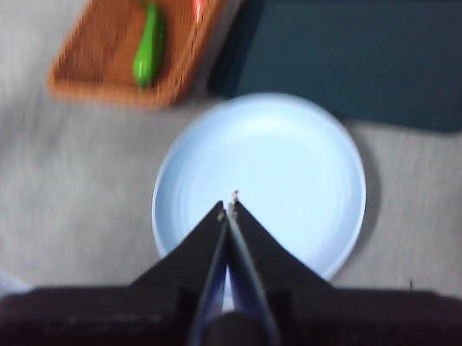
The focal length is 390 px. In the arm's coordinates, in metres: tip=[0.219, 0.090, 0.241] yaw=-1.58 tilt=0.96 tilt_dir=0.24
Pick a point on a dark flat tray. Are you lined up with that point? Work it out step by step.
Dark flat tray: pixel (361, 58)
Where the gripper would land, going straight down: (326, 319)
Error right in the image ≈ 0.066 m
Error up in the image ≈ 0.233 m
Image right, in the arm's axes = (cos(yaw), sin(yaw)) = (cos(-1.58), sin(-1.58)) = (-0.009, -1.000)
Image up, in the arm's axes = (-sin(yaw), cos(yaw)) = (1.000, -0.009)
Move = error right × image right + error up × image up = 0.066 × (-0.009, -1.000) + 0.233 × (1.000, -0.009) = (0.232, -0.068) m
Target = tip + move = (0.219, 0.090) + (0.232, -0.068) = (0.451, 0.022) m
Length of the move = √(0.232² + (-0.068)²) = 0.242 m
Lined up (within 0.02 m)? 0.242 ≥ 0.02, so no
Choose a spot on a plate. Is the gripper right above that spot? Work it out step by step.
Plate: pixel (258, 180)
Where the gripper would land, going straight down: (326, 319)
Error right in the image ≈ -0.048 m
Error up in the image ≈ 0.124 m
Image right, in the arm's axes = (cos(yaw), sin(yaw)) = (cos(-1.58), sin(-1.58)) = (-0.009, -1.000)
Image up, in the arm's axes = (-sin(yaw), cos(yaw)) = (1.000, -0.009)
Move = error right × image right + error up × image up = -0.048 × (-0.009, -1.000) + 0.124 × (1.000, -0.009) = (0.124, 0.047) m
Target = tip + move = (0.219, 0.090) + (0.124, 0.047) = (0.343, 0.137) m
Length of the move = √(0.124² + 0.047²) = 0.133 m
Lined up (within 0.02 m)? 0.133 ≥ 0.02, so no
